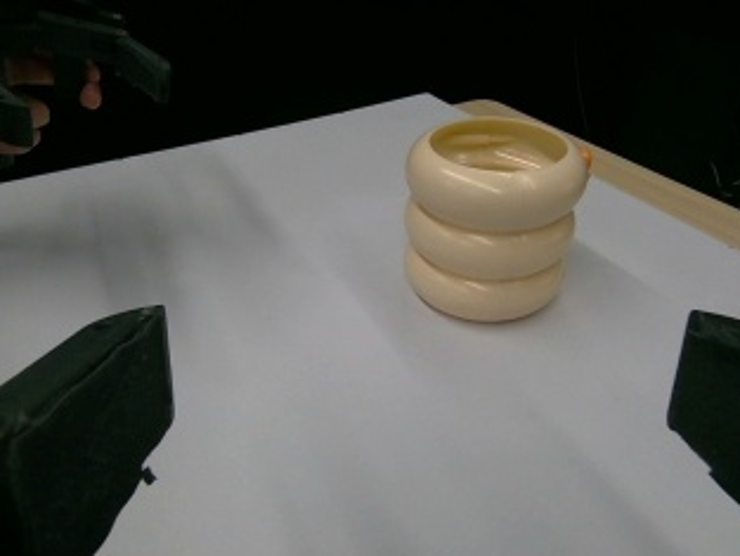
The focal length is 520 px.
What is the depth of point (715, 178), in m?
1.493
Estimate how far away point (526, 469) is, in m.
0.240
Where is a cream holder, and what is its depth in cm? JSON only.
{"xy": [488, 195], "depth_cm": 26.4}
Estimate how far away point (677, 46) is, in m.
1.466
